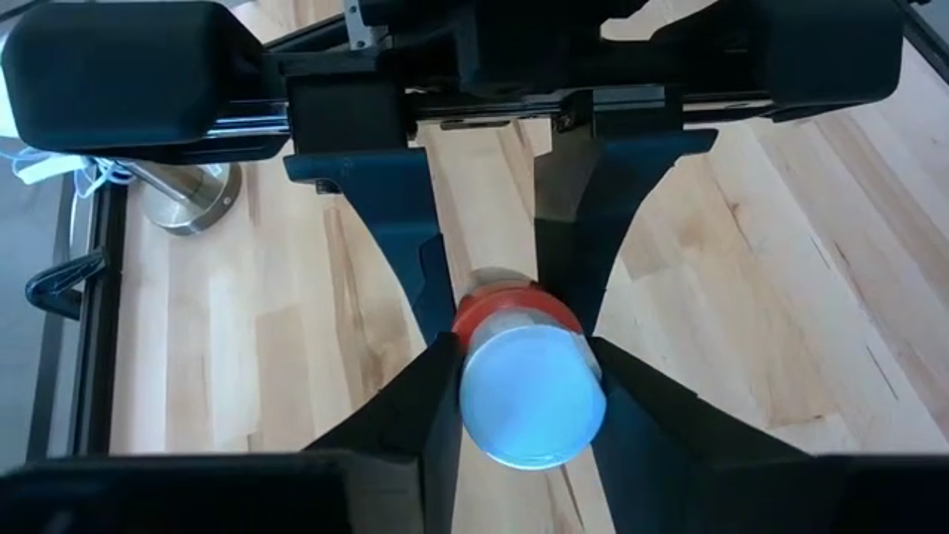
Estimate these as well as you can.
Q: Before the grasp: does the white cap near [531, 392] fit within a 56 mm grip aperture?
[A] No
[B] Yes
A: B
